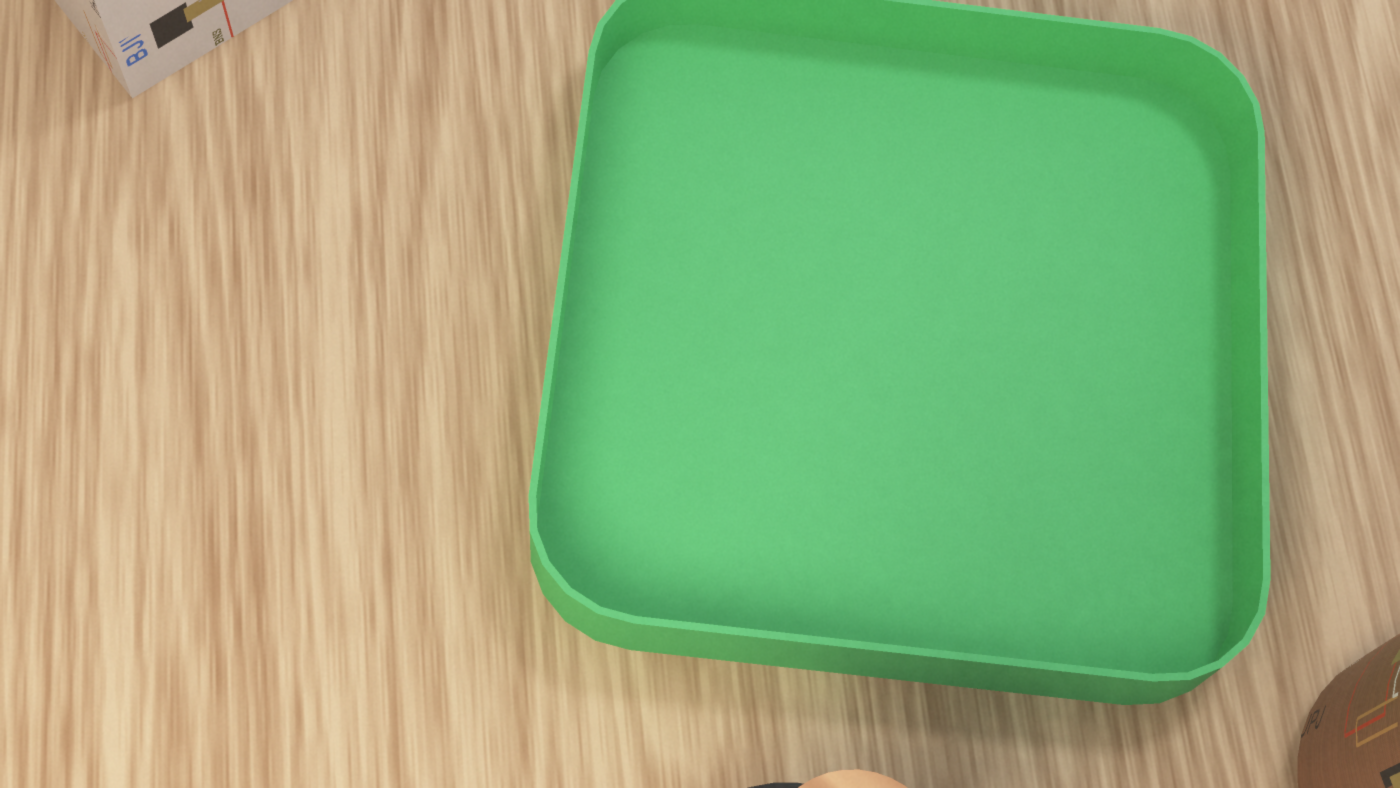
distance from the tray at column 911, row 348 to the spot at column 1284, row 193 (centimetres)? 13.7 centimetres
Tell me the distance from the camera to the spot at column 50, row 10. Report lengths in centimetres. 62.4 centimetres
Checking: how far is the tray at column 911, row 348 from my camera right now (centimetres)? 59.9 centimetres
Which is nearest the camera out of the spot at column 1193, row 187 and the spot at column 1382, row 721? the spot at column 1382, row 721
Is the separation between the spot at column 1284, row 193 and the camera under 30 centimetres? Reply YES or NO. NO
